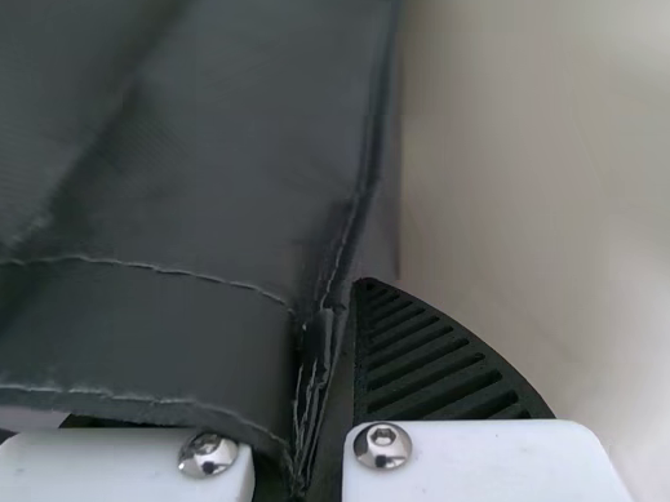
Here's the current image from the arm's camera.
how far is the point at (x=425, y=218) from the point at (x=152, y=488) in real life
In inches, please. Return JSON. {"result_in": 8.0}
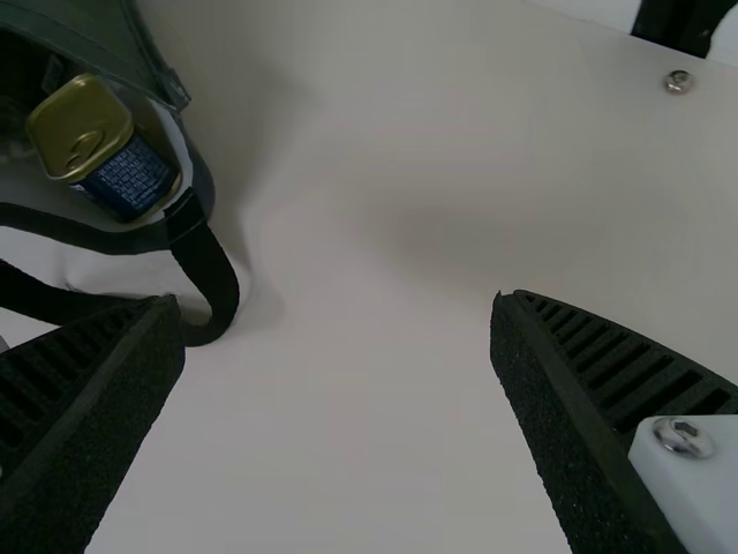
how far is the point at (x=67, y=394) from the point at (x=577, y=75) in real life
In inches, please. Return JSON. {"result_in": 10.9}
